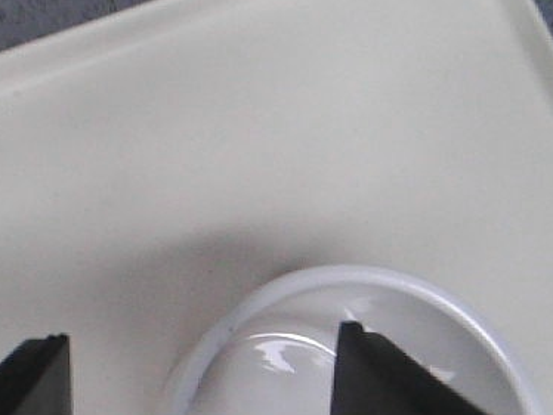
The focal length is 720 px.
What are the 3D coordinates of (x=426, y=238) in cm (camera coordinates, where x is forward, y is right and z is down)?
(27.9, 5.6, 1.2)

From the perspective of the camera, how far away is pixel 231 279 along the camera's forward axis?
0.258 meters

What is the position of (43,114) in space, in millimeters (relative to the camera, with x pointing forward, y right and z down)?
(253, -83, -33)

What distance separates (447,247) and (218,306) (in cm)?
9.0

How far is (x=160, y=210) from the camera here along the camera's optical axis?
257mm

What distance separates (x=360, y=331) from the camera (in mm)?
118

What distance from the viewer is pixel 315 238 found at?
0.269 metres

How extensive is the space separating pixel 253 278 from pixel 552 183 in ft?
0.412

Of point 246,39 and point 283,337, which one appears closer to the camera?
point 283,337

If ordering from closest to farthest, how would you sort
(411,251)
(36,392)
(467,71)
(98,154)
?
(36,392) < (98,154) < (411,251) < (467,71)

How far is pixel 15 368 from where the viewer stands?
0.101m

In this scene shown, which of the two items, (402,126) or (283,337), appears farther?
(402,126)

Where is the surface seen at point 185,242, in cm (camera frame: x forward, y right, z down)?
(25.6, -3.2, 1.3)

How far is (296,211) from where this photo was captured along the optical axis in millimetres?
269

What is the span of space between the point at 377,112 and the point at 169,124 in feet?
0.267

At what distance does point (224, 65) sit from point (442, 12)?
0.094 m

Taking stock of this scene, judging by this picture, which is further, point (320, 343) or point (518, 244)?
point (518, 244)

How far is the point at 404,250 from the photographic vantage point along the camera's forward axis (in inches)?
10.88

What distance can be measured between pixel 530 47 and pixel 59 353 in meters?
0.252

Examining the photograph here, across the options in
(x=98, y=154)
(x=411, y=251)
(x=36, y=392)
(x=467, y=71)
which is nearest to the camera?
(x=36, y=392)

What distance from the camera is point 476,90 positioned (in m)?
0.298

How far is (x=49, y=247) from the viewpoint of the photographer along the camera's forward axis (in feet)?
0.800

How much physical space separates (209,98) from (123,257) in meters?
0.068
